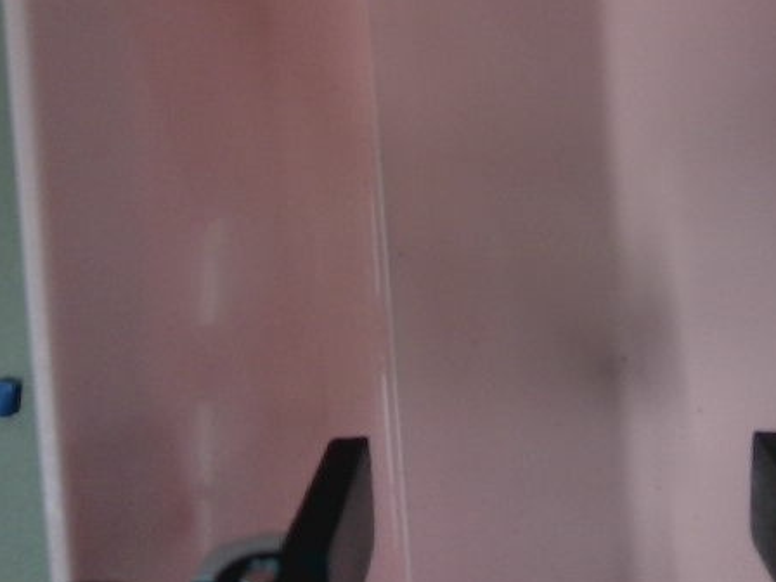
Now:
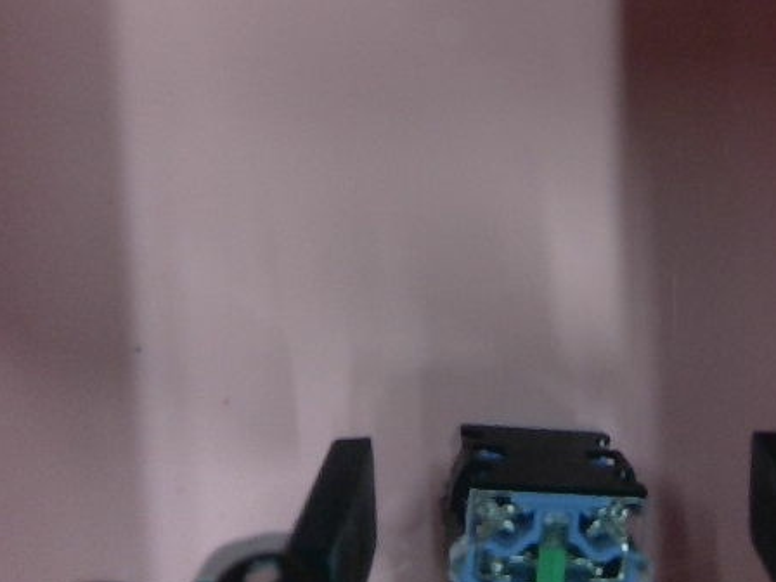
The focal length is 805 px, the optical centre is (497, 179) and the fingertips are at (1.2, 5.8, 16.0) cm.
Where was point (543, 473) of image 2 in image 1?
out of view
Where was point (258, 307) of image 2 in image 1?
[729, 328]
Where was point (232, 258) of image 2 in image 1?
[706, 284]
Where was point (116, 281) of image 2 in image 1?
[606, 300]
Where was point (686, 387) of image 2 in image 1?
out of view
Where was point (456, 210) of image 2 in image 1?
out of view
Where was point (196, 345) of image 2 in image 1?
[673, 358]
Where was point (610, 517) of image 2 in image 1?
out of view
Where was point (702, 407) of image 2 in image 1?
out of view
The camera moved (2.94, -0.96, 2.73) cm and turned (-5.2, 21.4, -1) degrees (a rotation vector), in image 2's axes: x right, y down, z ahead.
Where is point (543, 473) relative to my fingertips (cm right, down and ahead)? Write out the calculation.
Match in image 1: out of view, so can't triangulate
Depth by eye: about 14.9 cm
Right of the camera = (x - centre x) * depth / focal length = (543 - 497) * 14.9 / 805 = 0.9 cm
Down from the camera = (y - centre y) * depth / focal length = (473 - 179) * 14.9 / 805 = 5.4 cm
From the fingertips = (right, down, depth) - fingertips = (0.9, 5.4, 14.9) - (1.2, 5.8, 16.0) = (-0.3, -0.4, -1.1) cm
If I closed now, would that point be between the fingertips? yes
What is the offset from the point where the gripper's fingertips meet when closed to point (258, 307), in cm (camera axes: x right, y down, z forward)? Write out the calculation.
Match in image 1: (729, 328)
Lens distortion: small
With the camera's turn undone = (729, 328) rotated by (5.2, -21.4, 1) degrees = (419, 250)
Disparity in x = 419 - 258 = 161 px
Pixels from centre = 419 - 497 = -78 px
Depth = (focal length * move right - pixels from centre * move ahead) / disparity = (805 * 2.94 - (-78) * 2.73) / 161 = (2366.7 - (-212.94)) / 161 = 2579.64 / 161 = 16.0 cm
Right of the camera = (x - centre x) * depth / focal length = (258 - 497) * 16.0 / 805 = -4.8 cm
Down from the camera = (y - centre y) * depth / focal length = (307 - 179) * 16.0 / 805 = 2.5 cm
From the fingertips = (right, down, depth) - fingertips = (-4.8, 2.5, 16.0) - (1.2, 5.8, 16.0) = (-6.0, -3.3, 0.0) cm
If I closed now, would that point be between the fingertips? no
